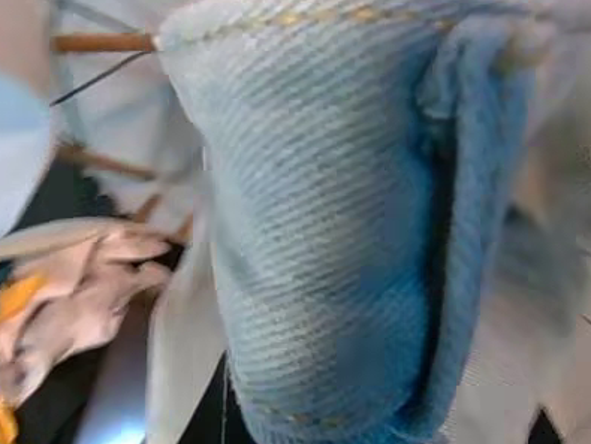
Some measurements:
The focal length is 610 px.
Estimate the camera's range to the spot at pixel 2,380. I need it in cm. Depth: 55.2 cm.
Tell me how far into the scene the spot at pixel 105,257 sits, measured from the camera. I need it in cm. Somewhere near 57.4 cm.
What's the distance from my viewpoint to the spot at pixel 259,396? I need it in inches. Approximately 2.3 in.
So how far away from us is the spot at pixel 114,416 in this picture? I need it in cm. Estimated at 43.1 cm.
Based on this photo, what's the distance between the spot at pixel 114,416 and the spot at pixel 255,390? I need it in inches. Around 16.3 in, point to point.
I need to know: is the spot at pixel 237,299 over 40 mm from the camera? Yes
